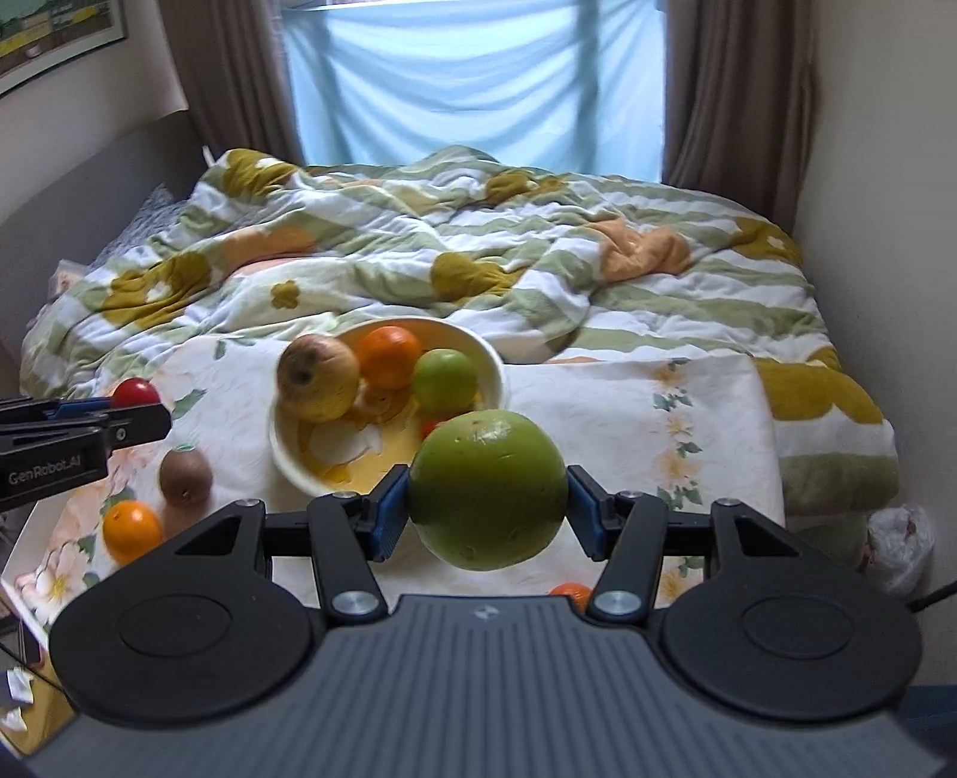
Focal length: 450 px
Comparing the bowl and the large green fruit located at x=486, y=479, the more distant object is the bowl.
